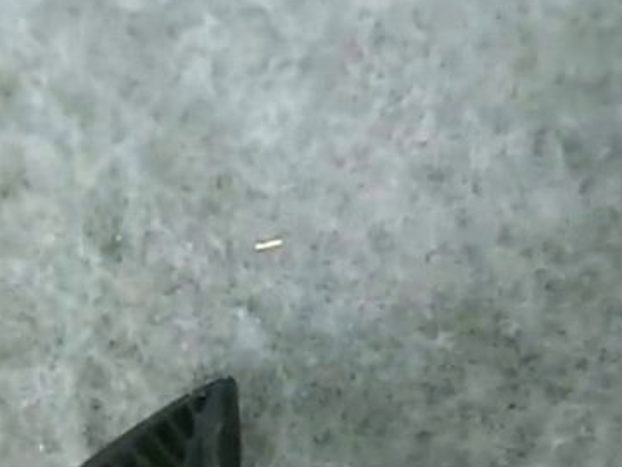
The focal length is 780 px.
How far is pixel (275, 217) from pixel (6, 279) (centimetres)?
4.1
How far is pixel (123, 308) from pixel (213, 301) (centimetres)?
1.4
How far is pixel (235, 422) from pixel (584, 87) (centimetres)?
7.9
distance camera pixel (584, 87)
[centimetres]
13.1
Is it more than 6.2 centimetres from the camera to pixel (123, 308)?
yes
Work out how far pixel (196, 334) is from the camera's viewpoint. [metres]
0.120
